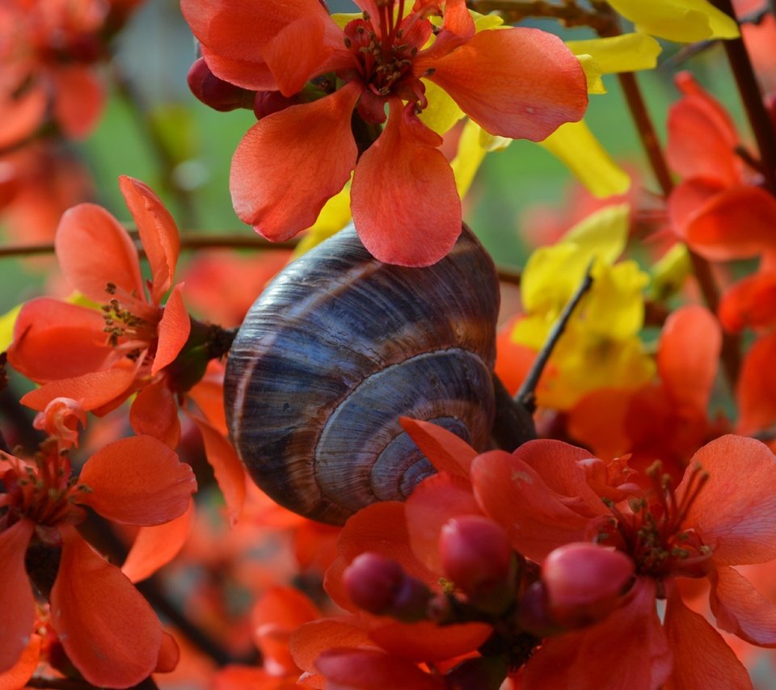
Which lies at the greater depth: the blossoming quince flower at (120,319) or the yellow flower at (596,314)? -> yellow flower
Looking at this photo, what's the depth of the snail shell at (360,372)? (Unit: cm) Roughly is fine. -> 17
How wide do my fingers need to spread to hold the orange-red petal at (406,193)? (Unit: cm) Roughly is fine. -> 1
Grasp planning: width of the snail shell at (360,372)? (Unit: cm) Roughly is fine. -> 3
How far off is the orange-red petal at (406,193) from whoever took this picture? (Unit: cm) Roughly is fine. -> 17
